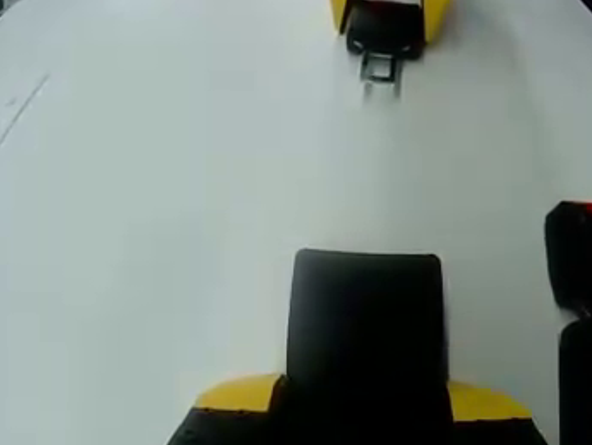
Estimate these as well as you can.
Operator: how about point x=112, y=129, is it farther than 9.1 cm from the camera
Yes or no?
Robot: Yes.
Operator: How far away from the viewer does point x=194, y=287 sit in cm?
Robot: 14.9 cm.
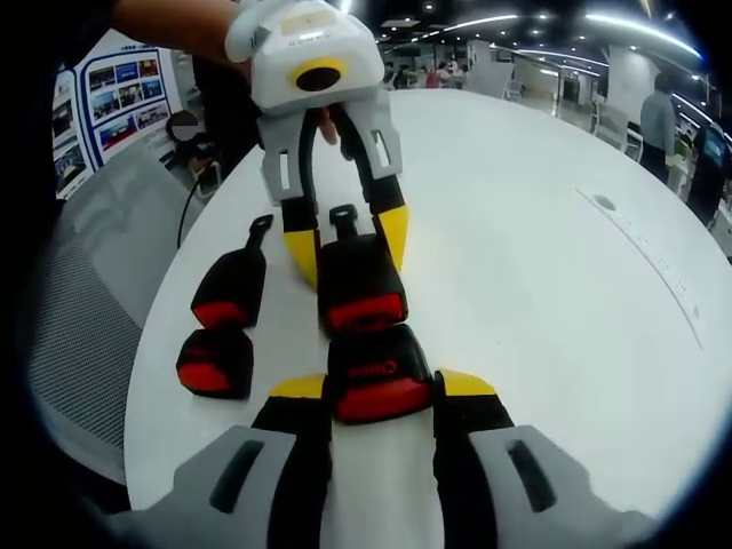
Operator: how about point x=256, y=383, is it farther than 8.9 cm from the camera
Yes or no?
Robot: Yes.
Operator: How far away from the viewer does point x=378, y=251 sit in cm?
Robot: 16.3 cm.
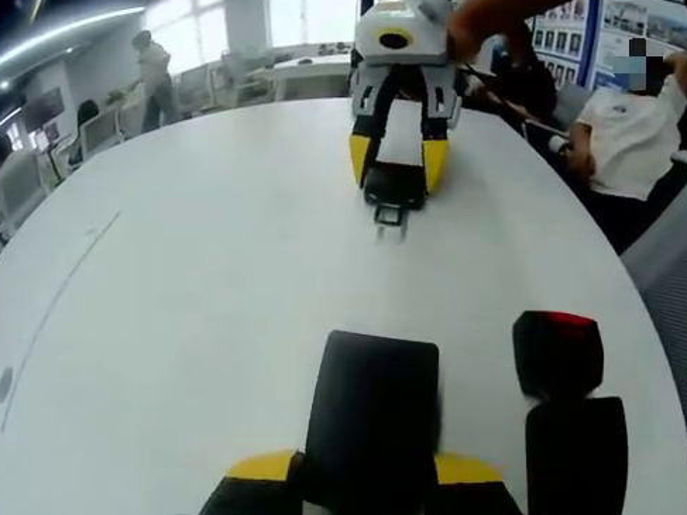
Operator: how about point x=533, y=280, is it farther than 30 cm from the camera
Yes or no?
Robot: No.
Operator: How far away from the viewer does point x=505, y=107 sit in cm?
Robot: 126.7 cm.
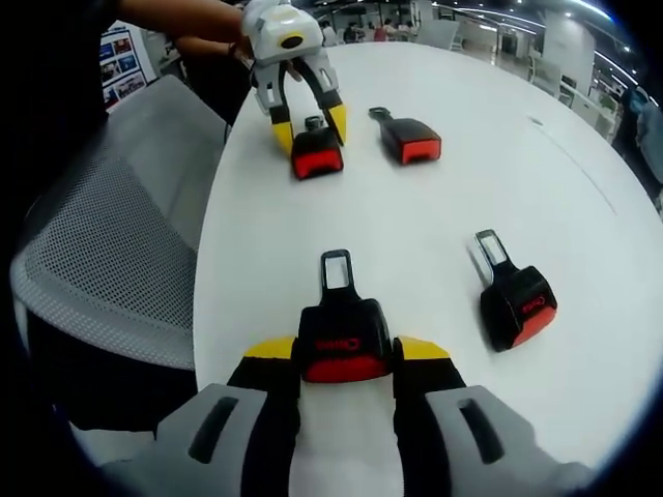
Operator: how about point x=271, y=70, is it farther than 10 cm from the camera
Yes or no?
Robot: Yes.
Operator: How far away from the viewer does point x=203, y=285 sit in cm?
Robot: 16.6 cm.
